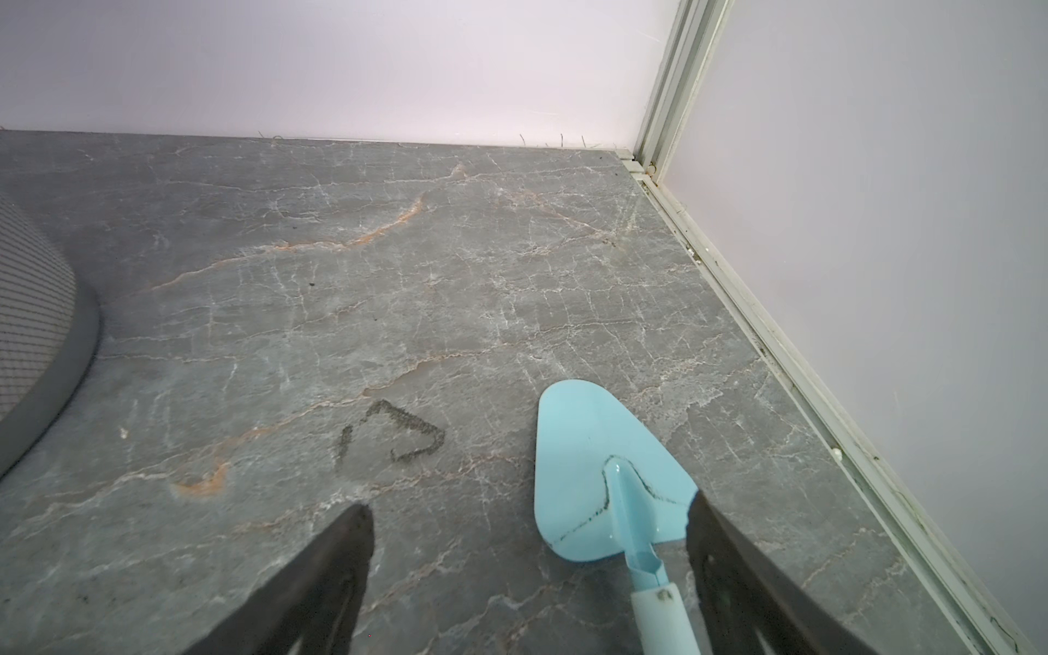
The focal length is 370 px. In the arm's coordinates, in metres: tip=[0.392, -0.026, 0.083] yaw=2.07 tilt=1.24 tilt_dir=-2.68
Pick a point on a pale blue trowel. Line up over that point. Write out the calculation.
Pale blue trowel: pixel (601, 470)
Spot straight below the gripper: (508, 586)
Offset right in the image ~ 0.038 m
Offset up in the image ~ 0.035 m
Image right, in the arm's axes = (cos(yaw), sin(yaw)) = (cos(2.07), sin(2.07)) = (-0.479, 0.878)
Image up, in the arm's axes = (-sin(yaw), cos(yaw)) = (-0.878, -0.479)
Move = offset right * image right + offset up * image up = 0.038 * (-0.479, 0.878) + 0.035 * (-0.878, -0.479) = (-0.049, 0.017) m
Goal = tip + move = (0.392, -0.026) + (-0.049, 0.017) = (0.343, -0.009) m
Length of the move = sqrt((-0.049)**2 + 0.017**2) = 0.052 m
Lined up before the move (within 0.02 m)? 0.052 >= 0.02, so no
